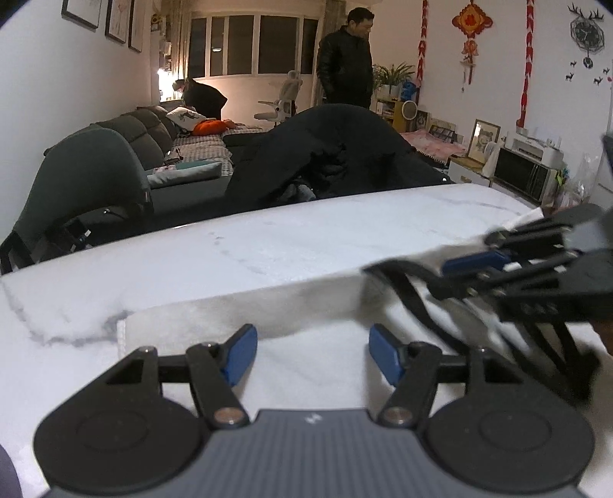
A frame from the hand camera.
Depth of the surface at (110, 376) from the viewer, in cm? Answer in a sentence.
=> The z-distance from the camera to the surface at (110, 376) is 7.2 cm.
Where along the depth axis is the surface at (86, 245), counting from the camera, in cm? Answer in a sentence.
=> The surface at (86, 245) appears at a camera distance of 65.7 cm.
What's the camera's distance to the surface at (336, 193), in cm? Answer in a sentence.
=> The estimated depth of the surface at (336, 193) from the camera is 77.5 cm.
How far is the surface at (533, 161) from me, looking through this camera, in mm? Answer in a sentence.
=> The surface at (533, 161) sits 1462 mm from the camera.
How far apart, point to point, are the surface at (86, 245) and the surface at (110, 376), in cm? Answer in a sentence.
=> A straight line from the surface at (86, 245) to the surface at (110, 376) would be 85.3 cm long.
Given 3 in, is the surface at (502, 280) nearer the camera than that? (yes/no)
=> no
